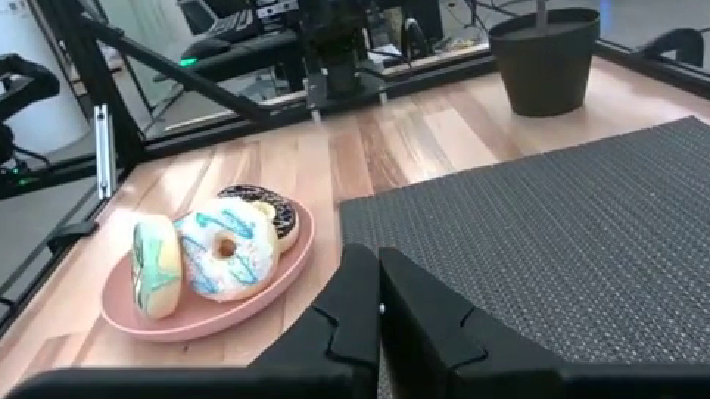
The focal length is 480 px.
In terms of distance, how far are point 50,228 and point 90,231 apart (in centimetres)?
14.8

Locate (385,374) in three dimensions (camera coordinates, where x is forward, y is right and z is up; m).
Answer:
(0.281, 0.017, -0.101)

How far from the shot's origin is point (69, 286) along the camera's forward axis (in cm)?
47.6

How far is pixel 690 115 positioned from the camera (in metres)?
0.481

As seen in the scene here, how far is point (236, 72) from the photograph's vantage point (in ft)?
3.690

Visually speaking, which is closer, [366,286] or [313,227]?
[366,286]

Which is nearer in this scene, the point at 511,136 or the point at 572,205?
the point at 572,205

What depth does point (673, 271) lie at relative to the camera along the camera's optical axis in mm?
311

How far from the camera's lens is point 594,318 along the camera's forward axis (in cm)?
29.4

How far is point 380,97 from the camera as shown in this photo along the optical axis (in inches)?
28.57

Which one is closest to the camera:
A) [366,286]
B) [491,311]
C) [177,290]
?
[366,286]

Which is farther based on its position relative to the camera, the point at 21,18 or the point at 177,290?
the point at 21,18

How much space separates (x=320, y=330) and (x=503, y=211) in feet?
1.205

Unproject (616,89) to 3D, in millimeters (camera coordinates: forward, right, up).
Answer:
(577, 308, 131)

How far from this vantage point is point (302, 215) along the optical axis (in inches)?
17.74

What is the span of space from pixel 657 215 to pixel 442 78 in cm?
42.9

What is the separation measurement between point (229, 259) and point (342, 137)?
1.047 ft

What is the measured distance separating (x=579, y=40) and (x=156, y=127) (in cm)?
69.5

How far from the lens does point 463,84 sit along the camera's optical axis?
2.354ft

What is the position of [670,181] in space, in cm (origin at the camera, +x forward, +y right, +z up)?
(39.2, 25.1, 1.4)

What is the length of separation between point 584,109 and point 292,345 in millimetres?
565

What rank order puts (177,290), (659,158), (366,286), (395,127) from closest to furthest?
(366,286)
(177,290)
(659,158)
(395,127)

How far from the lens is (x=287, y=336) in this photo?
66 millimetres
